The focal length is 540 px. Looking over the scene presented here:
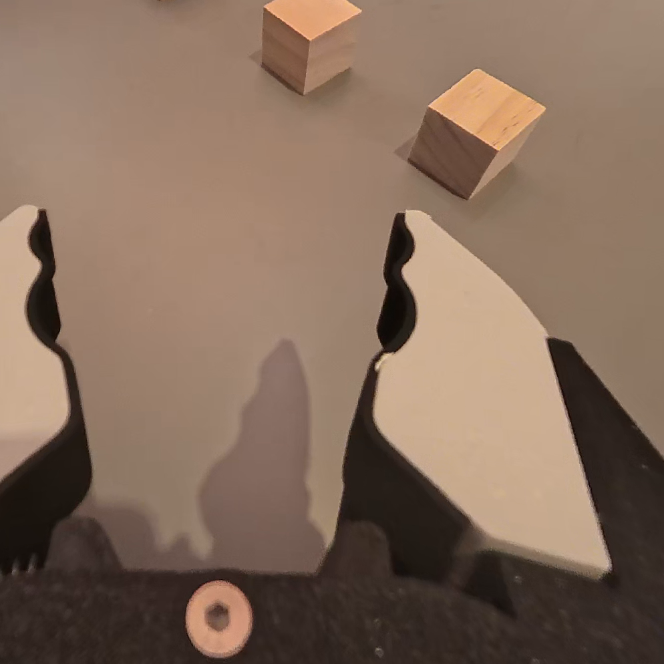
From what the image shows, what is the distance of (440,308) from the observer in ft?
0.325

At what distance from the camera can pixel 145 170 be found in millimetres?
266

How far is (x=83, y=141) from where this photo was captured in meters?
0.267

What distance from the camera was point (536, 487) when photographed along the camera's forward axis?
7.5 centimetres

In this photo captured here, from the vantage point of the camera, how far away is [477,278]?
10.8 centimetres

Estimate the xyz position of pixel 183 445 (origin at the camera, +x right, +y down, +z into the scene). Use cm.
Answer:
(-6.1, 4.4, 21.7)

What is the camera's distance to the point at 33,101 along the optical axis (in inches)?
10.77

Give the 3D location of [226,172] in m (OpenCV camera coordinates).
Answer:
(-0.057, -0.086, 0.272)

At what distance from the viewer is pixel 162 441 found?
0.217m

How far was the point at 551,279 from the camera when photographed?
27.2 cm

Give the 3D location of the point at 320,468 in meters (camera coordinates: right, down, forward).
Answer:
(-0.008, 0.050, 0.224)

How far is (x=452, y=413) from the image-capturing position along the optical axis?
82 millimetres

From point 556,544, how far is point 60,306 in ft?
0.732
